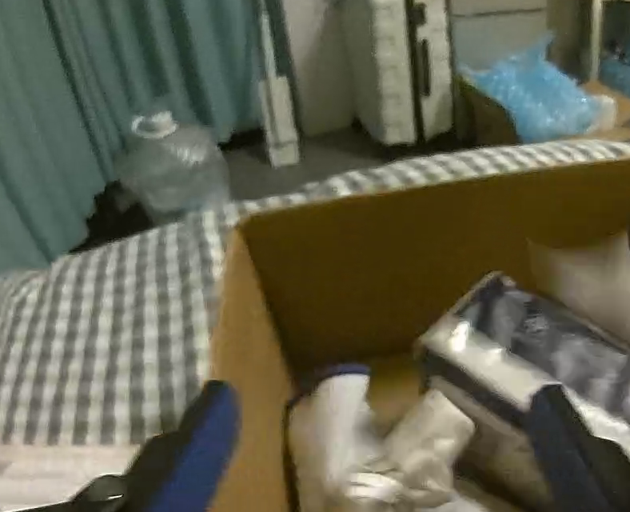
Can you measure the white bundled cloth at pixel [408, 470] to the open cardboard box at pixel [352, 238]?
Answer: 9.9 cm
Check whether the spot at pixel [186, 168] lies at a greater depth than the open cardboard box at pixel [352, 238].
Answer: yes
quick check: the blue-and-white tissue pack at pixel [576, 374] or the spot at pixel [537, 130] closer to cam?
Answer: the blue-and-white tissue pack at pixel [576, 374]
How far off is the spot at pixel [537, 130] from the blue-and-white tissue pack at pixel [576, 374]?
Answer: 134.6 cm
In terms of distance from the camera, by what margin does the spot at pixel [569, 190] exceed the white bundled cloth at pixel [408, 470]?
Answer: 5.0 cm
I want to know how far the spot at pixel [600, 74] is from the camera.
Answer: 168.3 cm
